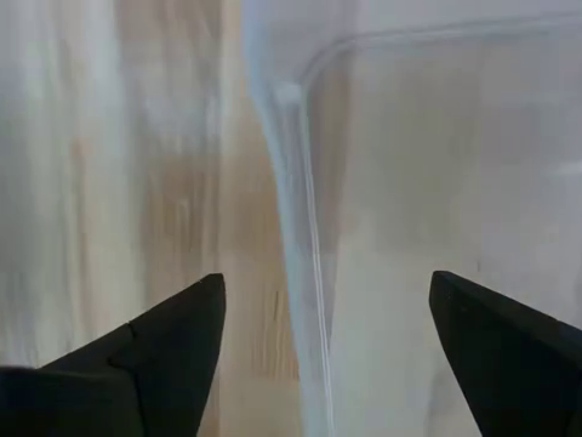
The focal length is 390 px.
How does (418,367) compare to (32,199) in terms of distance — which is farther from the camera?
(418,367)

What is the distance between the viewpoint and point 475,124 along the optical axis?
0.464ft

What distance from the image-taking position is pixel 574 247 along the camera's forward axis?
0.154 metres

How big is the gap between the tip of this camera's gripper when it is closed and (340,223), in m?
0.045

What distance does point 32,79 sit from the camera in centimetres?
13.5

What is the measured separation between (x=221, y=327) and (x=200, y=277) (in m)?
0.056

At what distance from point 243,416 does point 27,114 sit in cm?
14.7

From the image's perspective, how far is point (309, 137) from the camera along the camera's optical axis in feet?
0.465

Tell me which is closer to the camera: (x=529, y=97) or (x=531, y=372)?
(x=531, y=372)

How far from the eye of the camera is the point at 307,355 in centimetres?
16.4

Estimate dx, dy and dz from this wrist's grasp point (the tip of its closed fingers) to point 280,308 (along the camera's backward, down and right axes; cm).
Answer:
(-4.9, 1.6, -1.4)

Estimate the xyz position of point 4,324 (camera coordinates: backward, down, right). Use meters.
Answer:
(-0.157, 0.043, -0.116)

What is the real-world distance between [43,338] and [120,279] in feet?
0.142

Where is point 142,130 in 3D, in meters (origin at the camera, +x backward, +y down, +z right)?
(-0.140, -0.031, -0.053)

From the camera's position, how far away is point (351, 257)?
0.153 m

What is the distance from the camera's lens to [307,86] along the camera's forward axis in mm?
137

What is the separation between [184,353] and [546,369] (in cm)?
6.5

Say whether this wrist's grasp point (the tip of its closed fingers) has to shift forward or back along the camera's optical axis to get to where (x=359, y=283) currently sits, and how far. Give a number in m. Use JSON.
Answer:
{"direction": "forward", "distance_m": 0.047}

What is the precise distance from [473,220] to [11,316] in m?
0.187

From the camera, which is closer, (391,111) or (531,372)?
(531,372)

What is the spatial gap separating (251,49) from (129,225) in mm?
78

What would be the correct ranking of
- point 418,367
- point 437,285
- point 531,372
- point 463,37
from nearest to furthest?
1. point 531,372
2. point 437,285
3. point 463,37
4. point 418,367

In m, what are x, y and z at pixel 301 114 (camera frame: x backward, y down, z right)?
(-0.140, -0.037, 0.004)

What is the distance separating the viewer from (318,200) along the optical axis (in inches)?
5.81

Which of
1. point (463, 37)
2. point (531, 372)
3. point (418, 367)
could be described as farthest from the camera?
point (418, 367)

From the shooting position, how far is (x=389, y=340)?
163 millimetres

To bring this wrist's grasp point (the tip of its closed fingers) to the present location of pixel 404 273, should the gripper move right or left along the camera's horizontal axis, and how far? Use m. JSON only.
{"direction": "right", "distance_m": 0.035}
